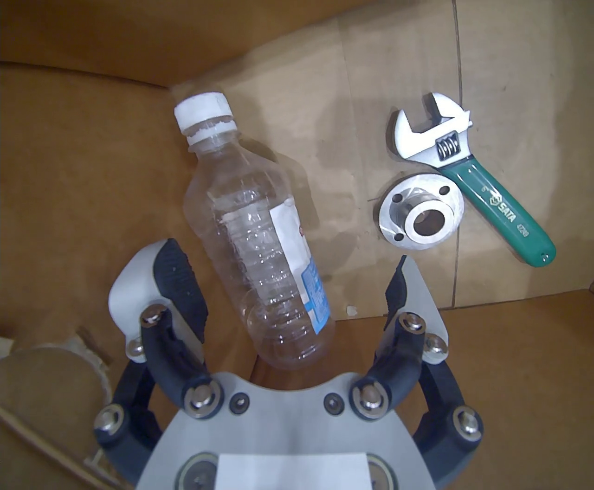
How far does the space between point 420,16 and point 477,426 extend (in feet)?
0.704

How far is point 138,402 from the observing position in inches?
2.74

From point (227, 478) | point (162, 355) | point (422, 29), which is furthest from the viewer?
point (422, 29)

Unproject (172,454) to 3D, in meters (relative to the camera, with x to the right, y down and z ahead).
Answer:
(-0.029, 0.051, 0.051)

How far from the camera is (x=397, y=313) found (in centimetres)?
8.4

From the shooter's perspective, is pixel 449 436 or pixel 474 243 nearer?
pixel 449 436

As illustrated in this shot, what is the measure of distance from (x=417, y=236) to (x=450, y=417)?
0.132 meters

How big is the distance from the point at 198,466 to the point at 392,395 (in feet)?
0.178

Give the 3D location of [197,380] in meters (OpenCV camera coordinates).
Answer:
(-0.026, 0.038, 0.062)

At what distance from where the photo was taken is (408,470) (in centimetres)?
4.9

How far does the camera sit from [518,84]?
0.432ft

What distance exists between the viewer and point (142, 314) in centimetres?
7.6

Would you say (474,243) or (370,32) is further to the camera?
(474,243)

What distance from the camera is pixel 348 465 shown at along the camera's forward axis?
0.159ft

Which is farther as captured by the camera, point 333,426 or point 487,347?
point 487,347

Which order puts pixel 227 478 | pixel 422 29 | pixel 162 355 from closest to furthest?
pixel 227 478 → pixel 162 355 → pixel 422 29

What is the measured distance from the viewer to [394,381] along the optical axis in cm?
6.5

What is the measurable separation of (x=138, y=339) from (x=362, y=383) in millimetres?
78

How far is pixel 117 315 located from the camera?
0.264 ft

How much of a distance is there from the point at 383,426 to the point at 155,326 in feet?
0.247

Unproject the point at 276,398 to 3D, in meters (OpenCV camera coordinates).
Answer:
(-0.003, 0.042, 0.060)

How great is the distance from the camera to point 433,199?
15.8 cm
